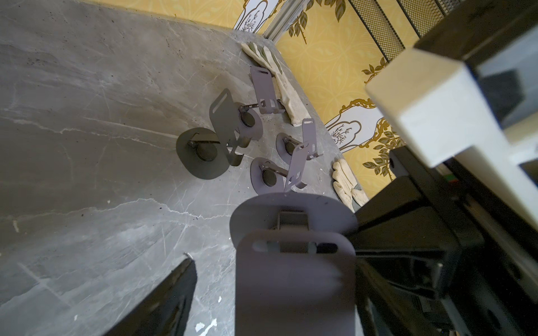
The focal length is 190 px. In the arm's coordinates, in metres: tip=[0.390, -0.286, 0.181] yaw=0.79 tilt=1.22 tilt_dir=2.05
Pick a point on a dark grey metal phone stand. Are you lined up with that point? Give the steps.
Dark grey metal phone stand: at (286, 144)
Going straight down, the gripper lands at: (270, 269)
Gap right in the image ≈ 0.176 m
Gap up in the image ≈ 0.283 m
Image right, in the arm's axes = (cos(yaw), sin(yaw)) = (cos(0.79), sin(0.79)) = (0.704, 0.710)
Image up, in the arm's axes = (-sin(yaw), cos(yaw)) = (-0.710, 0.704)
Move = gap right × image right + gap up × image up = 0.176 × (0.704, 0.710) + 0.283 × (-0.710, 0.704) = (-0.077, 0.324) m
Goal = tip + move = (0.390, -0.286) + (-0.077, 0.324) = (0.313, 0.038) m
Length of the move = √((-0.077)² + 0.324²) = 0.333 m
Lined up (within 0.02 m)? 0.333 ≥ 0.02, so no
